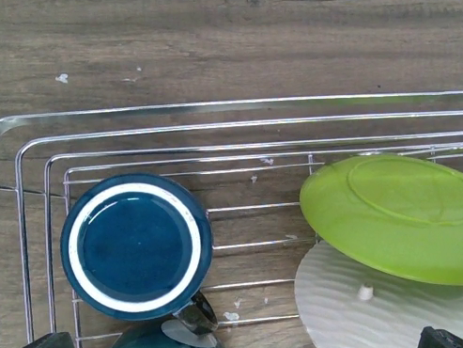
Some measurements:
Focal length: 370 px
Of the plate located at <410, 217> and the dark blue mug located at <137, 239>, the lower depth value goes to the dark blue mug.
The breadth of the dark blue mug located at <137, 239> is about 8 centimeters.
